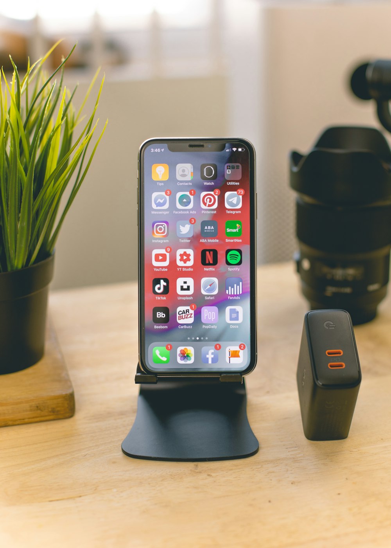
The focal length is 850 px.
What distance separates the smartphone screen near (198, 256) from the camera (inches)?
20.5 inches
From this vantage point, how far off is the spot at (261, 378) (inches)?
22.0 inches
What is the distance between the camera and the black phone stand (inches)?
19.9 inches
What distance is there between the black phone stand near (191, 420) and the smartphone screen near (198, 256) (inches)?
3.9 inches
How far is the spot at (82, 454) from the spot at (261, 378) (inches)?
5.4 inches
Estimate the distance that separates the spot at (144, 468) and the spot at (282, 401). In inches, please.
4.2 inches
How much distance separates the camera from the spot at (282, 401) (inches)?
21.0 inches
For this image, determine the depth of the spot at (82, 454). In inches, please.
19.1 inches
